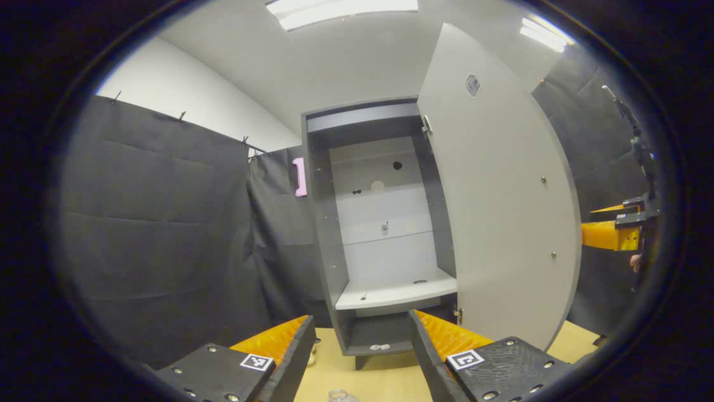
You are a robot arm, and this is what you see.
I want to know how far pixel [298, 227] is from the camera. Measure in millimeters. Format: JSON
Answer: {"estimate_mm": 1277}
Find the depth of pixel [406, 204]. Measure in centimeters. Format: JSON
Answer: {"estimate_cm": 85.1}
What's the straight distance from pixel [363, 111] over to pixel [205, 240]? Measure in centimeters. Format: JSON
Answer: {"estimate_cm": 110.2}
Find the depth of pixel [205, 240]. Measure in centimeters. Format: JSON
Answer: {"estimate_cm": 89.5}
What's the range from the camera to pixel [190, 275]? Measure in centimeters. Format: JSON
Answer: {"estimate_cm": 70.2}
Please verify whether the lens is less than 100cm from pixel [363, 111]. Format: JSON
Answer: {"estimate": true}
